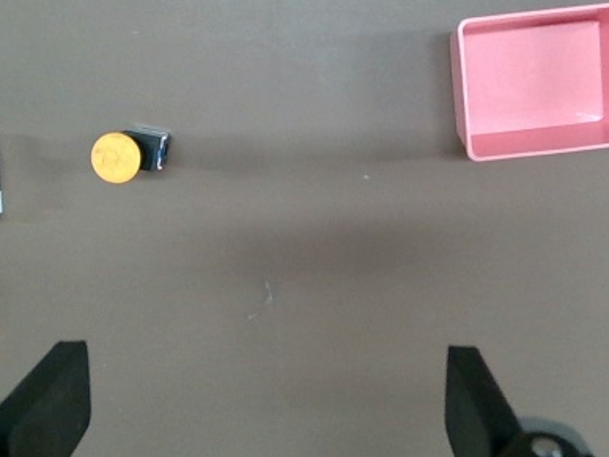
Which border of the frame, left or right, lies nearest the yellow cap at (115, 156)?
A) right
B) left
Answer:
B
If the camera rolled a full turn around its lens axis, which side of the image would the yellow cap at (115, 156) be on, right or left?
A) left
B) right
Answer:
A
